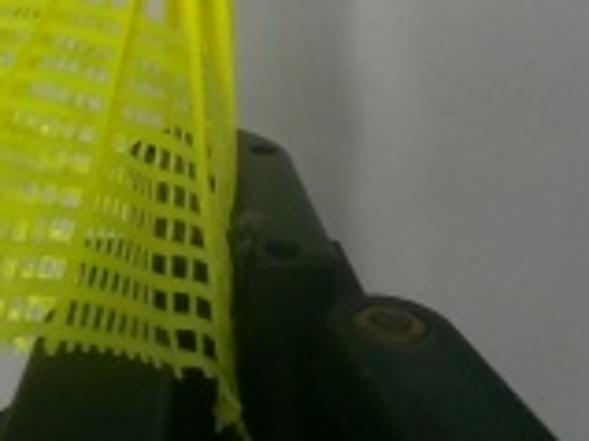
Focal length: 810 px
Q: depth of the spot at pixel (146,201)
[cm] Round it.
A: 7 cm
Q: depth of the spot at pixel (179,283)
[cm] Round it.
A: 7 cm
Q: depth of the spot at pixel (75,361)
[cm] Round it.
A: 7 cm
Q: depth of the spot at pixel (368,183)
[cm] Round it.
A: 19 cm
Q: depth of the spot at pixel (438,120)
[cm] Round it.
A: 19 cm
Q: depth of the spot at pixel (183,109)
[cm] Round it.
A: 7 cm
